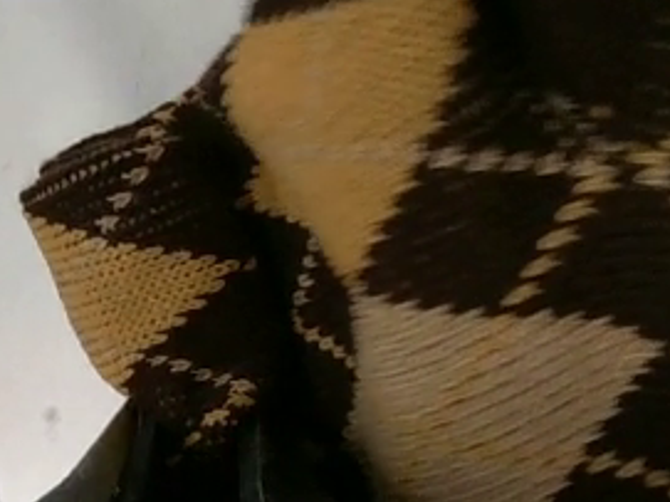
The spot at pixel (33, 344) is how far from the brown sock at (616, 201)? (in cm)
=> 14.6 cm
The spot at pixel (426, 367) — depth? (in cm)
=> 10.4 cm
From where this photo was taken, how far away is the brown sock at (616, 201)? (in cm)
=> 9.1 cm
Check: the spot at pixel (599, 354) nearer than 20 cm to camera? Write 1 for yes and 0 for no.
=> 1
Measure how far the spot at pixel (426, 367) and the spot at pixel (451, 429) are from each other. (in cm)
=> 0.7 cm
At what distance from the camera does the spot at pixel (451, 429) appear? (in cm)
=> 10.4 cm
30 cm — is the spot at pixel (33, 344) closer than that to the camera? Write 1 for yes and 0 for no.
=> 1
